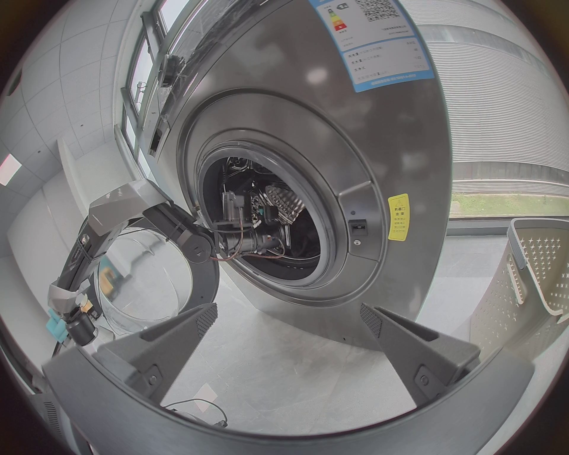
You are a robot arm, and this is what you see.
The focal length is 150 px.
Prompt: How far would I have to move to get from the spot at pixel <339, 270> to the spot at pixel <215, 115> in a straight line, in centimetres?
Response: 29.3 cm

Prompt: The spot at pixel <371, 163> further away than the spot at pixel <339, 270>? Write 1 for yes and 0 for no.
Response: 0

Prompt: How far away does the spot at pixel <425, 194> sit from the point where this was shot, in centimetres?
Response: 10.7 cm

